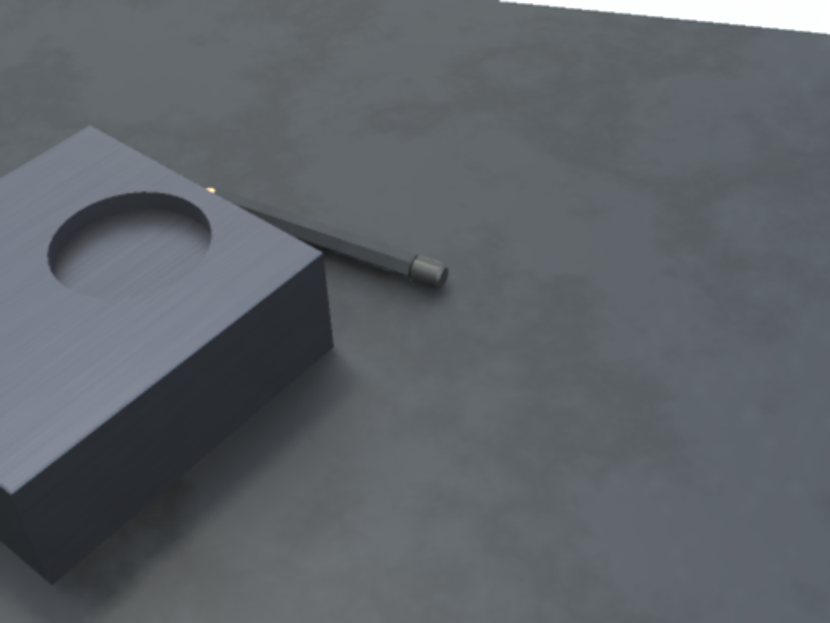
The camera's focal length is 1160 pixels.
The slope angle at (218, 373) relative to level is 90°.
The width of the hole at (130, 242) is 5 centimetres.
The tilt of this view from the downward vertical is 46°.
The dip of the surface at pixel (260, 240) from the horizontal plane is 0°.
